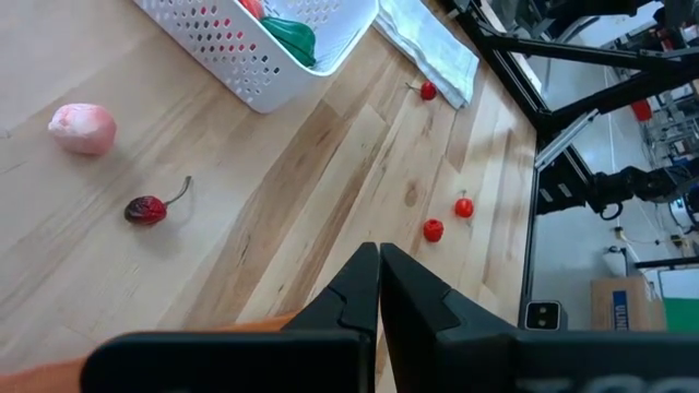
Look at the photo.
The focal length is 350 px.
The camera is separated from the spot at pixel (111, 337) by 21.0 cm.
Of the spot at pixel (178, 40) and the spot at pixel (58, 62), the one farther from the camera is the spot at pixel (178, 40).
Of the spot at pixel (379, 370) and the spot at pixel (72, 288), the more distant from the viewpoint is the spot at pixel (379, 370).
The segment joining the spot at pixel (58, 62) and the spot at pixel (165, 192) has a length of 10.3 cm.
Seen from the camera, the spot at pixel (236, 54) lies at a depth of 25.6 cm.
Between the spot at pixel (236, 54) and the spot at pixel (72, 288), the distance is 18.2 cm.
